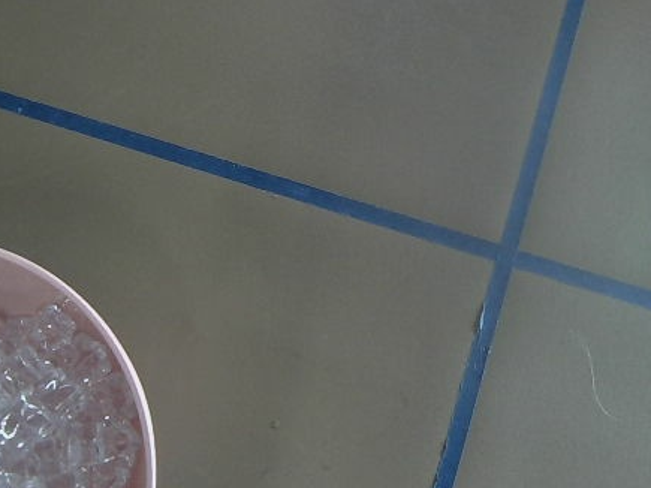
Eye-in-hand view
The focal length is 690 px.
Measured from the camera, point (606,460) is 15.0 in away.
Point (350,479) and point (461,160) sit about 7.4 in from each other.
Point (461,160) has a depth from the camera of 15.7 in.
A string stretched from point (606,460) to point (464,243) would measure 5.5 in.
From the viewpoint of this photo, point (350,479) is 14.7 in away.
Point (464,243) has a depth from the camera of 15.5 in.
